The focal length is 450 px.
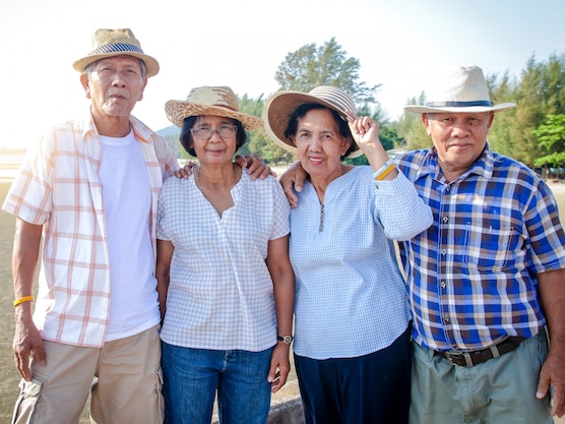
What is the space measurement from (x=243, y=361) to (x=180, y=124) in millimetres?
1539

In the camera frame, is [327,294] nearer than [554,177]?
Yes

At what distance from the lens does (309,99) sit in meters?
2.67

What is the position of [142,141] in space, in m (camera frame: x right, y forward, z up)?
(-0.84, 2.67, 0.42)

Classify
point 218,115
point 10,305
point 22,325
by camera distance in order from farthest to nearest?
point 10,305 > point 218,115 > point 22,325

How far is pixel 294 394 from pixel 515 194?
2051 mm

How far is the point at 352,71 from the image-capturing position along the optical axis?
66.1 m

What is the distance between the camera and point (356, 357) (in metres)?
2.36

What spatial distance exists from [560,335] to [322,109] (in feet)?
5.66

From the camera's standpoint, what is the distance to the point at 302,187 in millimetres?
2717

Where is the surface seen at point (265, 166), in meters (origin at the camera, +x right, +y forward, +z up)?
(-0.10, 2.68, 0.27)

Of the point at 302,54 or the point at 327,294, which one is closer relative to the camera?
the point at 327,294

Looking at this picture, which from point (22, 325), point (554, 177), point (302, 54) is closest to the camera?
point (22, 325)

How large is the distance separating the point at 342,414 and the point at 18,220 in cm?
203

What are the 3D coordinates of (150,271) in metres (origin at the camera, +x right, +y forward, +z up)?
(-0.74, 2.50, -0.34)

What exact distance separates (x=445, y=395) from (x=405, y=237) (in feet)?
2.92

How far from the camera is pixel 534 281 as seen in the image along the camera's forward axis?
7.83 ft

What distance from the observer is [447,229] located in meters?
2.35

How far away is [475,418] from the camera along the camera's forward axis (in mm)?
2412

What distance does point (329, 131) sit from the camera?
2.63 meters

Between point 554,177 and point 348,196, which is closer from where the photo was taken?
point 348,196

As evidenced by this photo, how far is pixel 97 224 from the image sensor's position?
234cm

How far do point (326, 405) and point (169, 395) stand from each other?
0.89 meters
